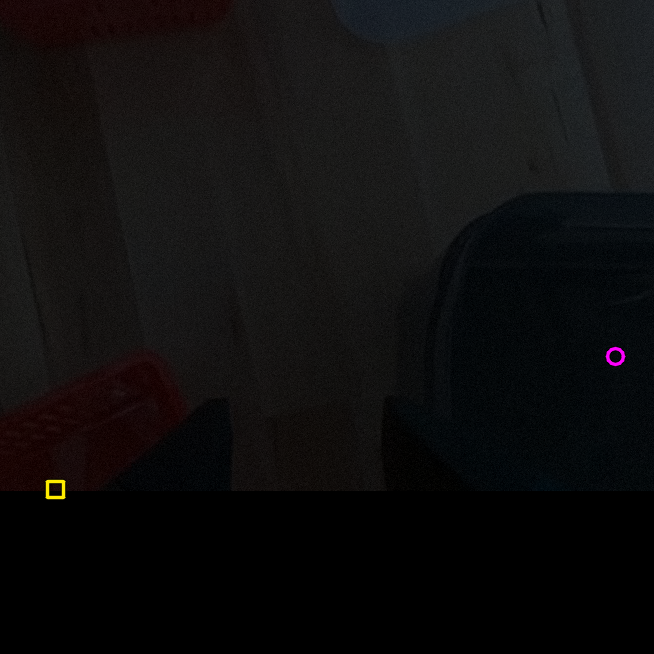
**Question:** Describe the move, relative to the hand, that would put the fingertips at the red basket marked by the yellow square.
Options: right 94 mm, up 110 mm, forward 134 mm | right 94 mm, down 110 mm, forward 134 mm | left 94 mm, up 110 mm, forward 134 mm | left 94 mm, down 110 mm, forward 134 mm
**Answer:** left 94 mm, down 110 mm, forward 134 mm

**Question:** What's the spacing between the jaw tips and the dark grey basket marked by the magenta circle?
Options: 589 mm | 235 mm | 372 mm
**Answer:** 235 mm

